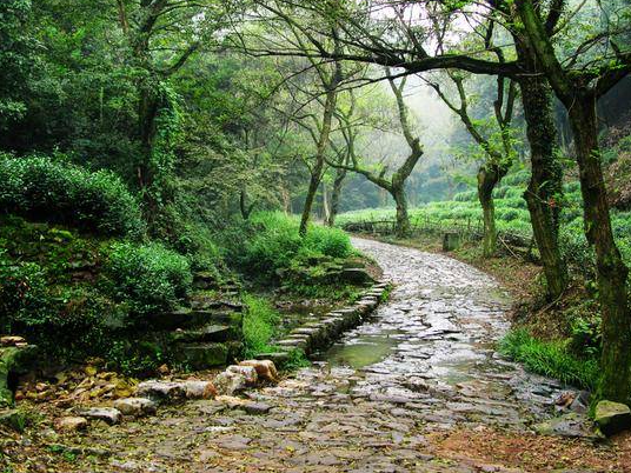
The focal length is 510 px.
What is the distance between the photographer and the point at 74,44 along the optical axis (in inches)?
533

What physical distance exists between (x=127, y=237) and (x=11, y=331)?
254cm

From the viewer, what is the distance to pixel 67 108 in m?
12.2

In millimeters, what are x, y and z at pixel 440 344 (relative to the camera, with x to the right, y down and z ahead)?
(2095, 1799, 8506)

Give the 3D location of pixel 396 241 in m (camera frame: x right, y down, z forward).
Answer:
(4.02, 0.26, 25.31)

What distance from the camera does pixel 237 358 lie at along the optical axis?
7.17 meters

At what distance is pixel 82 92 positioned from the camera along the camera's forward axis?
39.9ft

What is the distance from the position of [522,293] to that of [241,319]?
25.5 feet

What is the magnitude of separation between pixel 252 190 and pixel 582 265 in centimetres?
928

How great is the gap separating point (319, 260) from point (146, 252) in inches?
300

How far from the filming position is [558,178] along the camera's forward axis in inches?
362

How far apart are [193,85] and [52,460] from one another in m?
14.2

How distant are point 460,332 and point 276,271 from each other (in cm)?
666

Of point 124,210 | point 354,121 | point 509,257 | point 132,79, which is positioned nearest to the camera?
point 124,210

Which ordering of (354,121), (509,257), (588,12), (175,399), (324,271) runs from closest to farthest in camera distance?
(175,399), (324,271), (509,257), (588,12), (354,121)

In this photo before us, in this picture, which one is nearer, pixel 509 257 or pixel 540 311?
pixel 540 311

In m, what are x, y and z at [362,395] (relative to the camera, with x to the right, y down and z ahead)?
(0.54, 1.86, 5.94)

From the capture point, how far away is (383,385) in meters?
6.40

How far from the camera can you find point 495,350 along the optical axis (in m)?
8.02

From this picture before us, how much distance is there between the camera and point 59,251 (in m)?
7.01

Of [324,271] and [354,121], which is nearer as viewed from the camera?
[324,271]

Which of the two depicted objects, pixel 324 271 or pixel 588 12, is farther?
pixel 588 12

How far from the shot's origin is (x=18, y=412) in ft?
13.4
